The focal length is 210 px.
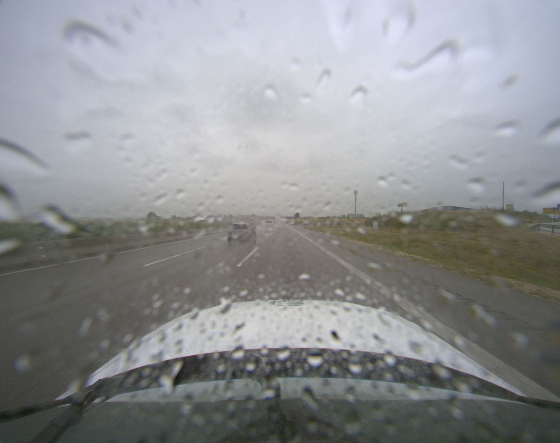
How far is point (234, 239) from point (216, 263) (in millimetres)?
6002

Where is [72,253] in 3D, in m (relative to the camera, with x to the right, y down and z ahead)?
(-9.94, 1.55, 9.84)

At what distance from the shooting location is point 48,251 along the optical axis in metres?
9.00

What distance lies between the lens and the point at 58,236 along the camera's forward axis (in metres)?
9.80

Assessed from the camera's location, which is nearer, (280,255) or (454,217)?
(280,255)

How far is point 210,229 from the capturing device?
28548 millimetres

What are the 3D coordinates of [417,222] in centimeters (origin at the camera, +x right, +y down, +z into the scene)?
(2306, 29, 3614)

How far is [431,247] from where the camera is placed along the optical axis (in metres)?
12.8

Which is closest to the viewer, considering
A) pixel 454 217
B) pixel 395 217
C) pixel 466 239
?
pixel 466 239

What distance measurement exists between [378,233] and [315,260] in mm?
17189

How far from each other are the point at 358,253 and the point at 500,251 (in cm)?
647

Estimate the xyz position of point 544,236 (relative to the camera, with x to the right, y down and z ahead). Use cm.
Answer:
(1924, 121, 1544)

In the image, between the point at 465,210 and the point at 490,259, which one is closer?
the point at 490,259

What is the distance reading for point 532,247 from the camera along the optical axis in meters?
10.3

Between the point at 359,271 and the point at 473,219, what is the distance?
93.8 feet

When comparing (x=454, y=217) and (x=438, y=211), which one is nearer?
(x=454, y=217)

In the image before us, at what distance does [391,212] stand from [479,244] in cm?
4564

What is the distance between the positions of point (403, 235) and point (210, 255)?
1645 cm

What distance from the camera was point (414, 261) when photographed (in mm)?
7756

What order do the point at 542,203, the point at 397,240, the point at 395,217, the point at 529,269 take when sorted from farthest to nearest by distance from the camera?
the point at 542,203, the point at 395,217, the point at 397,240, the point at 529,269

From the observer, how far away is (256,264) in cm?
735

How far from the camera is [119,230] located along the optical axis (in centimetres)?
1363

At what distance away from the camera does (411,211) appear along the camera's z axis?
1841 inches
